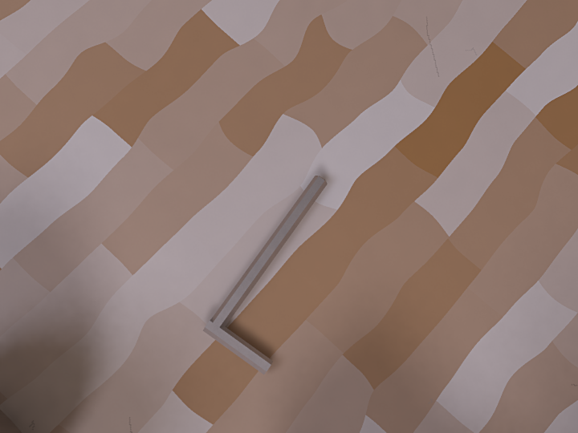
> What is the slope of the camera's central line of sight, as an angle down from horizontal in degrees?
77 deg
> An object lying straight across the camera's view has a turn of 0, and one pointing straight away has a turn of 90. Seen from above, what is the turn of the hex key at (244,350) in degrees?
55 deg
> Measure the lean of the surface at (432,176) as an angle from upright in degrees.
90 deg
